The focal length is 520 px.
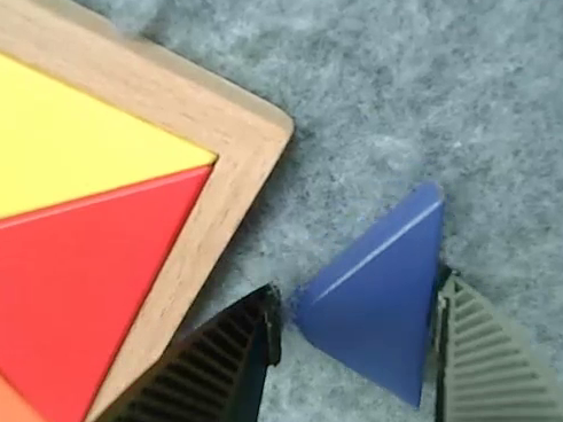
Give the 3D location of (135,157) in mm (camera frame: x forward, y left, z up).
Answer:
(96, 26, 10)

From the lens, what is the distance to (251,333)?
11.1cm

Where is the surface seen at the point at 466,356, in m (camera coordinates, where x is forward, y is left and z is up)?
(0.093, -0.034, -0.027)

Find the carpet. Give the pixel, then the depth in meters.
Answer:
(539, 84), 0.094 meters

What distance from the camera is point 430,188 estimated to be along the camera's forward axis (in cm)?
10.5

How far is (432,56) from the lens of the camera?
93 millimetres

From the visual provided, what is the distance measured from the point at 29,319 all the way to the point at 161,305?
2.9cm

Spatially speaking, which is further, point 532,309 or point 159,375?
point 532,309

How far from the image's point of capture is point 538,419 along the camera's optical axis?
0.077 metres

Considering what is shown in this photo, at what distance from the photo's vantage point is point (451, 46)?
0.300 ft

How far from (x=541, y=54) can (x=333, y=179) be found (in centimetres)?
4.5

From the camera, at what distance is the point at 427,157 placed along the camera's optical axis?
103 mm

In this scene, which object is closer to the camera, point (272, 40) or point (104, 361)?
point (272, 40)

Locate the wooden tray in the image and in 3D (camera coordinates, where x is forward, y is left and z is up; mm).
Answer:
[247,141], at (94, 6, 13)

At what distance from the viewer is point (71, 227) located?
10.4 cm

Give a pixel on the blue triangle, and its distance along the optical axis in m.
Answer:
(378, 279), 0.111 m

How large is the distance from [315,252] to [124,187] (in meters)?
0.044

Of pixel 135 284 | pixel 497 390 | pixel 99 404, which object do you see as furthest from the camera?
pixel 99 404

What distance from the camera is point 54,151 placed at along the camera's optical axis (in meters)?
0.096
